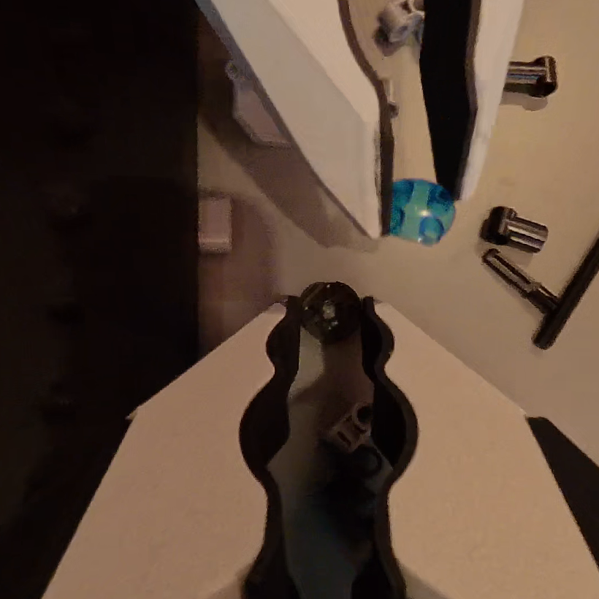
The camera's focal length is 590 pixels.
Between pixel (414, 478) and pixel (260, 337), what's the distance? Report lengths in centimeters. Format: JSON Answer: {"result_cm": 4.6}
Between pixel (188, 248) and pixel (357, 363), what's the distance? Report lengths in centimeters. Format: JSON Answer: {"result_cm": 5.2}
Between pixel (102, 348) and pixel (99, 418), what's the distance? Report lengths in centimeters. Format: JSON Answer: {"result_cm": 1.6}
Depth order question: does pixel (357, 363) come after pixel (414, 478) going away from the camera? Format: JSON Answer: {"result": true}
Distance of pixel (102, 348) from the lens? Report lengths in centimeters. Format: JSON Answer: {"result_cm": 13.4}
